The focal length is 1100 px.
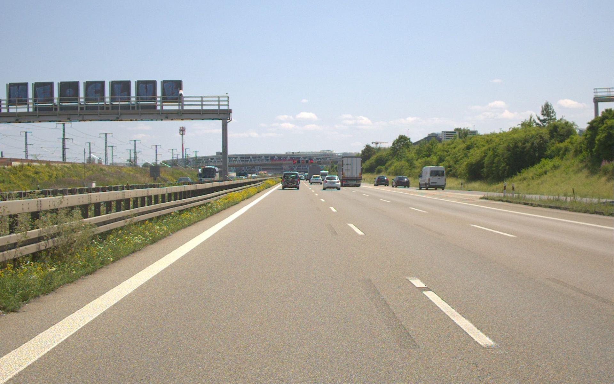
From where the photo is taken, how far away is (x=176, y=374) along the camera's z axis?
8360 mm

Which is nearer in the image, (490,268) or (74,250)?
(74,250)

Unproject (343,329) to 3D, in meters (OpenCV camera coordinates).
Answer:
(0.38, 1.38, 10.76)

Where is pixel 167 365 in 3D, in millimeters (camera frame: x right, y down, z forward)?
(-1098, 1408, 8747)

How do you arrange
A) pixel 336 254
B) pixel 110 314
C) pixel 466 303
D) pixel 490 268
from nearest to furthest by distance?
pixel 110 314 → pixel 466 303 → pixel 490 268 → pixel 336 254

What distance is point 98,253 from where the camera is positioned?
656 inches

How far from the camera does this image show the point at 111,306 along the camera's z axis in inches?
491

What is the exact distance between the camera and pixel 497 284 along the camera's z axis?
15.4 m

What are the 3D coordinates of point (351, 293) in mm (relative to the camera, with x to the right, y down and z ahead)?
(599, 1339, 13975)

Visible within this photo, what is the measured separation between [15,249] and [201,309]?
2.90 meters

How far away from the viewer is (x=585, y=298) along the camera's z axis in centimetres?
1363

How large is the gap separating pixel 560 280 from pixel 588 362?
699 centimetres

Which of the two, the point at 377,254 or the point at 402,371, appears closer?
the point at 402,371

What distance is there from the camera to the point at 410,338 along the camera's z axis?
10169mm

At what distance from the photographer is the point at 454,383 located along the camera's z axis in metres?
8.03

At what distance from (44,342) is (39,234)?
5.16 metres

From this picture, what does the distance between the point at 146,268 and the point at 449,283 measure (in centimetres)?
493

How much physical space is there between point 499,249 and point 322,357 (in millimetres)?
14048

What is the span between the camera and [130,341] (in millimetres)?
9879

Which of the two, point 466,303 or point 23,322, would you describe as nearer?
point 23,322

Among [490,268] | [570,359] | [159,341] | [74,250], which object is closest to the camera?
[570,359]

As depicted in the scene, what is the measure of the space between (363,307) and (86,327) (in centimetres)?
333

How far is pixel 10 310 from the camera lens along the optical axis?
468 inches
